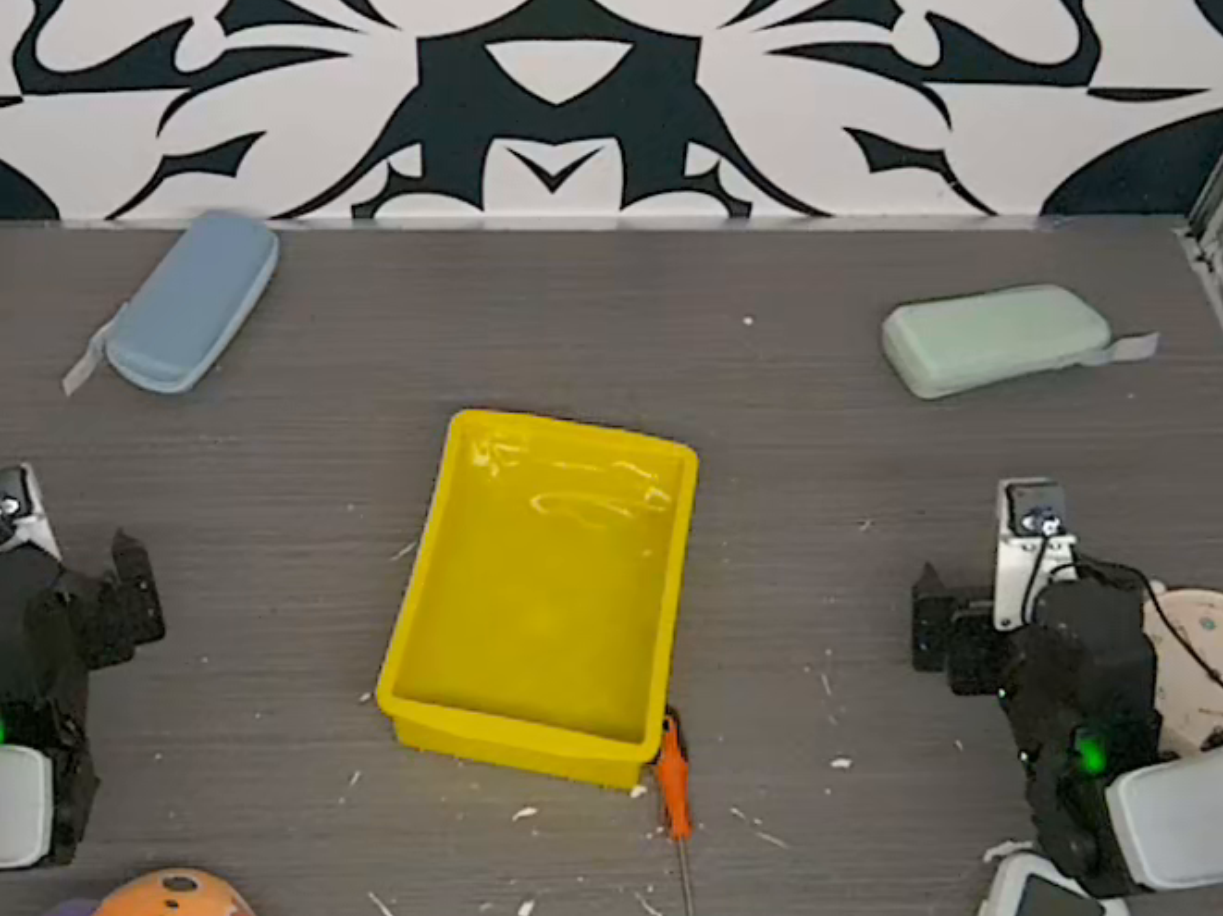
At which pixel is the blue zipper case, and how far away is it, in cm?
(176, 322), 113.9 cm
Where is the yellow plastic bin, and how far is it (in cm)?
(537, 633), 97.9 cm
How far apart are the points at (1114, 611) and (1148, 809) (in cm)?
11.1
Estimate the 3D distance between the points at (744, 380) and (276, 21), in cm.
47.8
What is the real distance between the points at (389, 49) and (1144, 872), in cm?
79.7
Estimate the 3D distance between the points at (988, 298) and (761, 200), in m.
0.22
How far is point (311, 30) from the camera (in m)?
1.13
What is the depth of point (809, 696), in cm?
96.2
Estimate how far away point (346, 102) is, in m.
1.18
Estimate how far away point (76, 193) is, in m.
1.26
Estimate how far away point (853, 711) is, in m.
0.95
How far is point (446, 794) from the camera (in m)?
0.91
